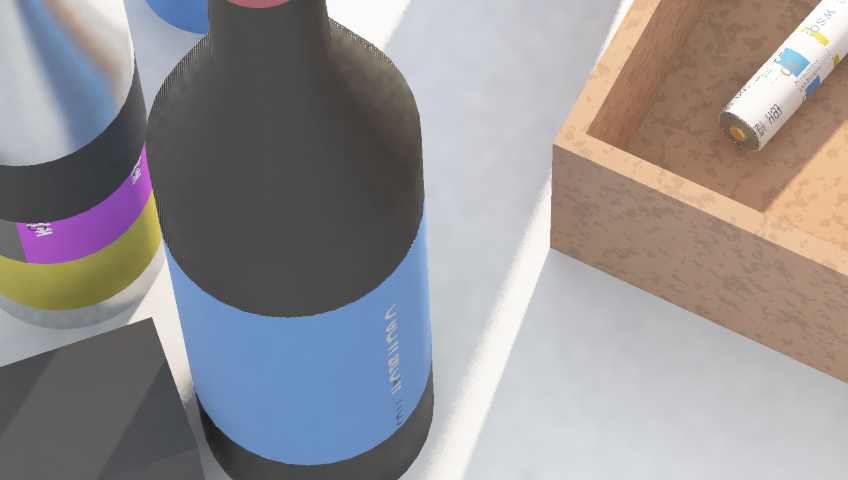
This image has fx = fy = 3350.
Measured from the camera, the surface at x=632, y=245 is 107.6 cm away.
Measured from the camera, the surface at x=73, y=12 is 96.6 cm away.
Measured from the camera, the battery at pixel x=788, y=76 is 111.1 cm away.
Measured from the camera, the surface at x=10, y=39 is 95.6 cm away.
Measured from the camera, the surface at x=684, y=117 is 112.5 cm away.
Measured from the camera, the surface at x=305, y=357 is 96.0 cm away.
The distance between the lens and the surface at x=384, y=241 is 91.8 cm.
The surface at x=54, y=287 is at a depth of 107.0 cm.
